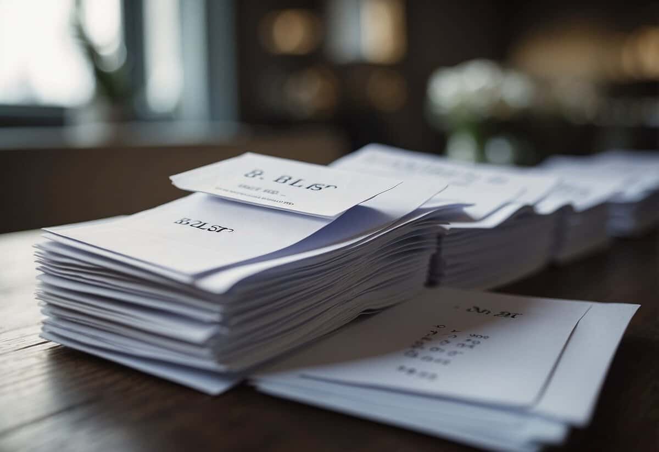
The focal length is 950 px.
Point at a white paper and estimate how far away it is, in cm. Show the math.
Location: (449, 347)
Endpoints: (273, 371), (568, 336)
Span in pixels = √((568 - 273)² + (371 - 336)²) = 297 px
Actual span ≈ 15.3 cm
Depth = focal length × actual span / span in pixels = 950 × 15.3 / 297 = 48.9 cm
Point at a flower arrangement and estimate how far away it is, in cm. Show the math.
Location: (478, 108)
Endpoints: (473, 60), (484, 159)
Span in pixels = √((484 - 473)² + (159 - 60)²) = 100 px
Actual span ≈ 20.6 cm
Depth = focal length × actual span / span in pixels = 950 × 20.6 / 100 = 195.7 cm
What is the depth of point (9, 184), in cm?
141.6
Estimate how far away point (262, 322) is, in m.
0.475
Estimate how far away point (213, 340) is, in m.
0.458
